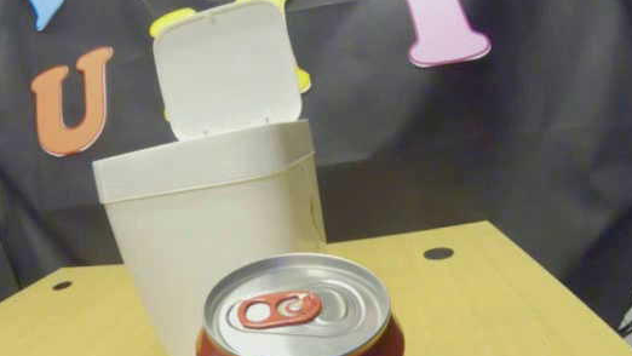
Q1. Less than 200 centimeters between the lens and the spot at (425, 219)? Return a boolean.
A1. true

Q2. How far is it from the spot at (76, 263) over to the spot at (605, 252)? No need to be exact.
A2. 136 centimeters

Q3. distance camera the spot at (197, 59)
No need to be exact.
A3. 48 centimeters

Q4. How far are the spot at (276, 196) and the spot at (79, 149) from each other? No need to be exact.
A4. 82 centimeters

